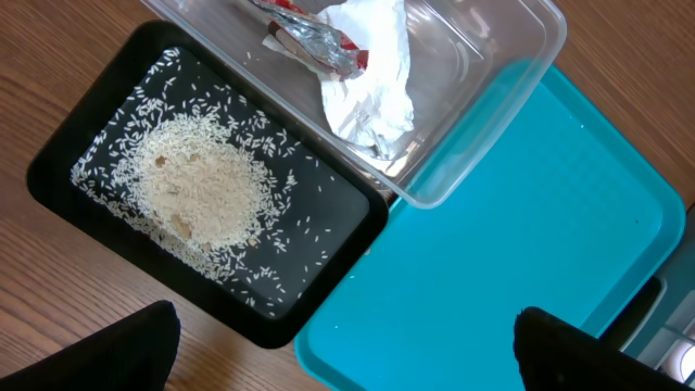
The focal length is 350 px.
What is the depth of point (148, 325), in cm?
8.1
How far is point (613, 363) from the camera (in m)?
0.064
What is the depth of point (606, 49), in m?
0.383
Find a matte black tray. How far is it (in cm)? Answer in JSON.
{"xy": [268, 330], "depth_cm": 37.0}
